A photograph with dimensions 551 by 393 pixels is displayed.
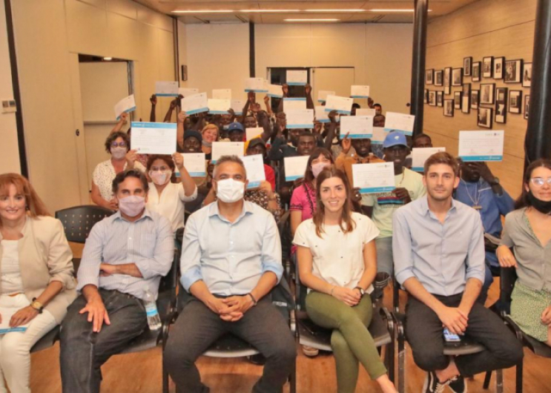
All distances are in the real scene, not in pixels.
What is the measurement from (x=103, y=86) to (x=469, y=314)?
8796 millimetres

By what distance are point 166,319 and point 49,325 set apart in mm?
692

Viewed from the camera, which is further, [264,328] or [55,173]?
[55,173]

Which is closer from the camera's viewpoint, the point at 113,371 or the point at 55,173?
the point at 113,371

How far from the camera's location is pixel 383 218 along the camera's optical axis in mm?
4289

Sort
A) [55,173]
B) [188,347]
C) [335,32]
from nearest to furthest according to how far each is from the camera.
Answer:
1. [188,347]
2. [55,173]
3. [335,32]

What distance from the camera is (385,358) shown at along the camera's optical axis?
333 cm

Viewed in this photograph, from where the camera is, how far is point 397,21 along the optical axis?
1514 centimetres

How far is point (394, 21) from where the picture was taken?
15.0 m

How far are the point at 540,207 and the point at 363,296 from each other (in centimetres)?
124

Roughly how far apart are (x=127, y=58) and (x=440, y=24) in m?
8.11

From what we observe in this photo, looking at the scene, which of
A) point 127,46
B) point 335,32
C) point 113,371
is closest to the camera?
point 113,371

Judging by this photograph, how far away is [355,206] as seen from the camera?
3979mm

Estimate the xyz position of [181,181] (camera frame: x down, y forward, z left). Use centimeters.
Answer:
(-13, 459, 84)

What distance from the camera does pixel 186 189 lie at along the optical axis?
425 cm

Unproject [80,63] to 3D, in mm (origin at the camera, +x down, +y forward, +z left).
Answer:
(-2567, 9977, 3761)

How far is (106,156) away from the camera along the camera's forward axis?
33.7 feet

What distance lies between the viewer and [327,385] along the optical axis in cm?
350

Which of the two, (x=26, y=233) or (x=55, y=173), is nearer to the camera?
(x=26, y=233)

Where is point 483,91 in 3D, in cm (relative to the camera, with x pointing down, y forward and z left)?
(-211, 1042, -418)

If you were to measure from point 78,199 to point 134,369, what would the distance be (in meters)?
4.72

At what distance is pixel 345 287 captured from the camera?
3.25m

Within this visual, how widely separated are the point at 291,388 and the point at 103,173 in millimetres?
2935
